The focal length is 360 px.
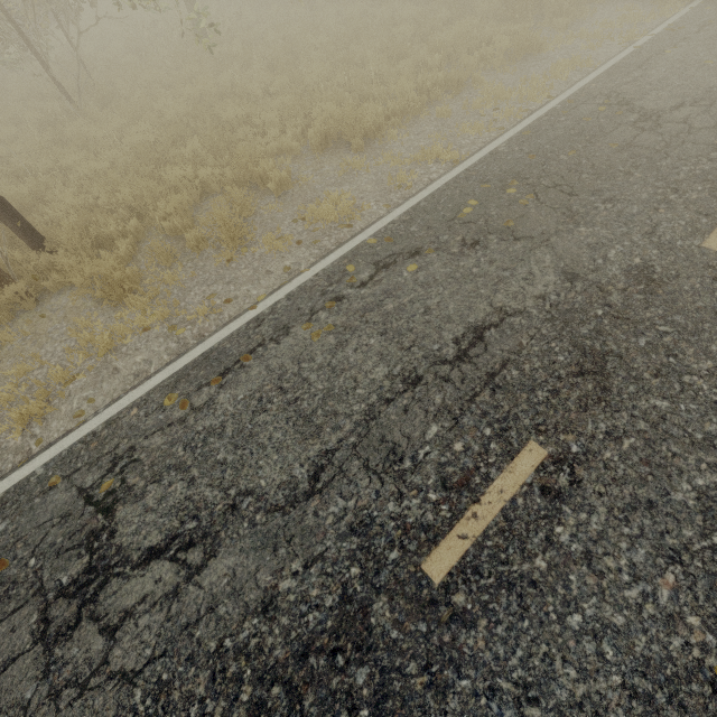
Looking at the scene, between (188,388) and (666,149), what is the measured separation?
774cm

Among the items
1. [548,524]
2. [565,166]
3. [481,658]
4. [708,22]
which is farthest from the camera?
[708,22]

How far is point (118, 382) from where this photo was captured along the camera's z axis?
4660 millimetres

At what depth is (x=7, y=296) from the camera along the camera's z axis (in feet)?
17.7

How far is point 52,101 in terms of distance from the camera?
10.4 meters

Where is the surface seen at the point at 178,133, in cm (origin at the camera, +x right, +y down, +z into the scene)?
(-415, -519, 828)

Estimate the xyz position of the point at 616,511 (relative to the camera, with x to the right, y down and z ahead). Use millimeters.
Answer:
(2107, 1248, 2926)

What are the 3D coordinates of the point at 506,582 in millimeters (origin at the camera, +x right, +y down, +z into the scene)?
(1140, 1717, 2754)

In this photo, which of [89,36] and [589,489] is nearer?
[589,489]

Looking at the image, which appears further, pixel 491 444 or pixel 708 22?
pixel 708 22

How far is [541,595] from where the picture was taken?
268cm

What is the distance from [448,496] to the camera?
3.14 metres

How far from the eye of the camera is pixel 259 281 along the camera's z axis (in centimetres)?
540

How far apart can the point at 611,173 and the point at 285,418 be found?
19.4 feet

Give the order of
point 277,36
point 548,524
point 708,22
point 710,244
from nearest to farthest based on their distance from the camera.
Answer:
point 548,524, point 710,244, point 708,22, point 277,36

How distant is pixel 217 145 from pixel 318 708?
8.97 metres

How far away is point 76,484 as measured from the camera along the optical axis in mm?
3748

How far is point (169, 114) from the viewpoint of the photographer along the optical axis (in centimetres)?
921

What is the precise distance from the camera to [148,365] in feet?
15.5

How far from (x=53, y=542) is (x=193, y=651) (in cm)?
184

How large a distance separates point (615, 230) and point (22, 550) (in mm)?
7561

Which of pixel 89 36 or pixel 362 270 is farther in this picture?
pixel 89 36

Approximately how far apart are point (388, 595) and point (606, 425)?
96.7 inches
